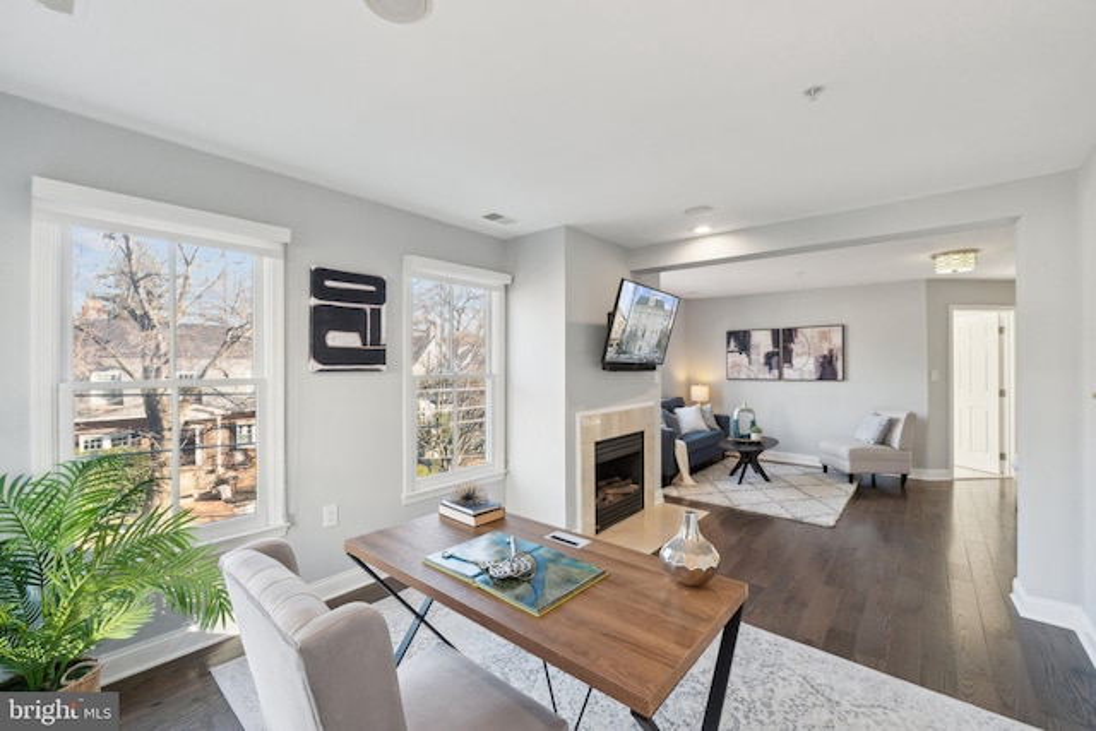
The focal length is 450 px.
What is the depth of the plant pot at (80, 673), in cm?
152.6
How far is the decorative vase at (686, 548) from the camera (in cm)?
131.5
